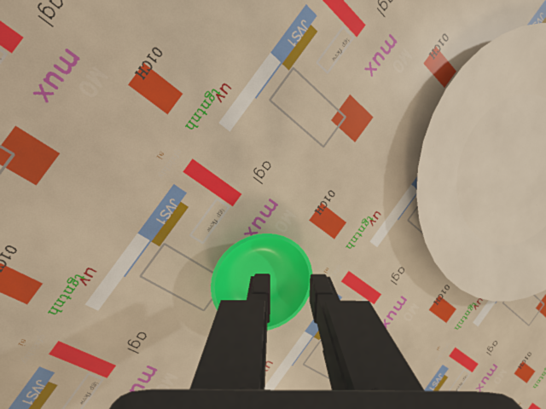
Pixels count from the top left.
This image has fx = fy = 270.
Distance (pixel (392, 80), the plate at pixel (490, 170)) - 137 mm.
range to the plate at pixel (490, 170) - 261 mm.
viewer distance to the bowl at pixel (264, 260) - 222 mm.
pixel (304, 116) depth - 215 mm.
depth of pixel (392, 80) - 227 mm.
sensor-to-pixel (203, 152) distance - 201 mm.
